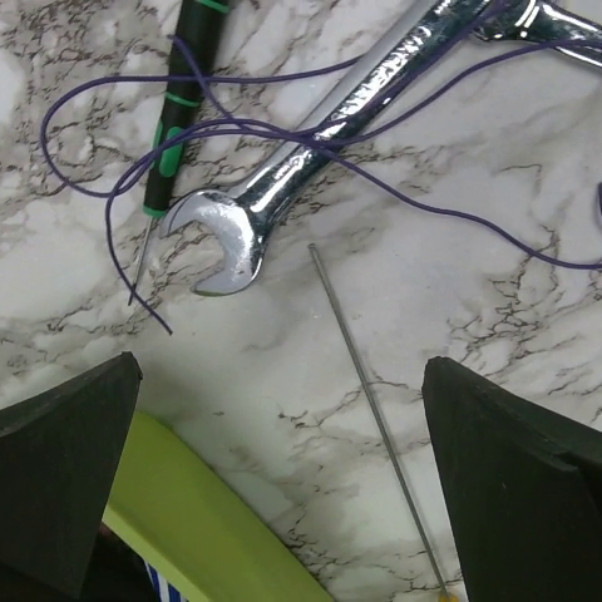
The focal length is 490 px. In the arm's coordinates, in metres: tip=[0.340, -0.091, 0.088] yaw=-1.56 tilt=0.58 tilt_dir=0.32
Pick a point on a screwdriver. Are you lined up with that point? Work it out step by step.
Screwdriver: pixel (201, 21)
Going straight down, the gripper lands at: (321, 297)
Gap right in the picture ≈ -0.041 m
Gap up in the picture ≈ 0.106 m
Picture right, in the arm's axes = (cos(yaw), sin(yaw)) = (cos(-1.56), sin(-1.56)) = (0.011, -1.000)
Picture up, in the arm's axes = (-sin(yaw), cos(yaw)) = (1.000, 0.011)
Move = gap right * picture right + gap up * picture up = -0.041 * (0.011, -1.000) + 0.106 * (1.000, 0.011) = (0.106, 0.042) m
New position = tip + move = (0.340, -0.091) + (0.106, 0.042) = (0.446, -0.049) m
Length of the move = sqrt(0.106^2 + 0.042^2) = 0.114 m
Lined up (within 0.02 m)? 0.114 >= 0.02, so no
